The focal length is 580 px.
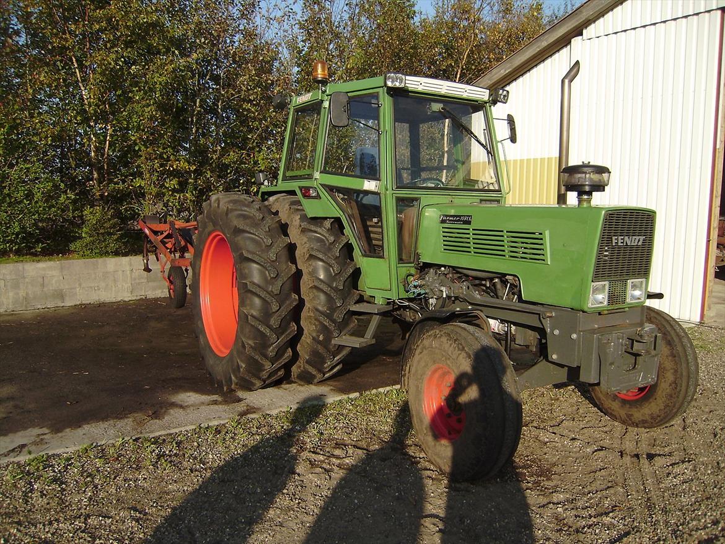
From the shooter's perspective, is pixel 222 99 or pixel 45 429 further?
pixel 222 99

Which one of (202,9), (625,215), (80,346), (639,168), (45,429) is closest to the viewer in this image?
(625,215)

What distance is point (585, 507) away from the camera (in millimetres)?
3170

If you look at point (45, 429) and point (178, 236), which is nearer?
point (45, 429)

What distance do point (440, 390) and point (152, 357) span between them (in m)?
3.45

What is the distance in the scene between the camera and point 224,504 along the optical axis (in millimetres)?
3123

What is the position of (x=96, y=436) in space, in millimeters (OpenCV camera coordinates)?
(-1791, 1107, 3891)

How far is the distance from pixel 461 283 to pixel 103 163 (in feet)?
24.4

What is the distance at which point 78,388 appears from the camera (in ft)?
15.9

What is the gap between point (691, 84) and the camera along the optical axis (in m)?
7.13

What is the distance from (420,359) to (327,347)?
1012mm

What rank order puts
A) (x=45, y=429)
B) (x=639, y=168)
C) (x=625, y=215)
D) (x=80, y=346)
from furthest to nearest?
1. (x=639, y=168)
2. (x=80, y=346)
3. (x=45, y=429)
4. (x=625, y=215)

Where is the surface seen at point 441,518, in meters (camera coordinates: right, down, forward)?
(0.41, 1.29, 3.03)

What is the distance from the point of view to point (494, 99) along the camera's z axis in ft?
15.6

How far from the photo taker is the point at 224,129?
977 cm

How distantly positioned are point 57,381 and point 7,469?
1749mm

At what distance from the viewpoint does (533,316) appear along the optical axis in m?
3.57

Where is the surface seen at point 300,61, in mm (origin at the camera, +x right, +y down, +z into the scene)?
(-1176, -4012, 11023)

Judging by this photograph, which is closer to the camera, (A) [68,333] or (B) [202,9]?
(A) [68,333]

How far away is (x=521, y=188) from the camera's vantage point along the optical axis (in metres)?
9.28

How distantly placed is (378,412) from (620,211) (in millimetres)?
2231

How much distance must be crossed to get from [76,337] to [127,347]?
0.79 m

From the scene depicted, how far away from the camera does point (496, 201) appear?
4.69 metres
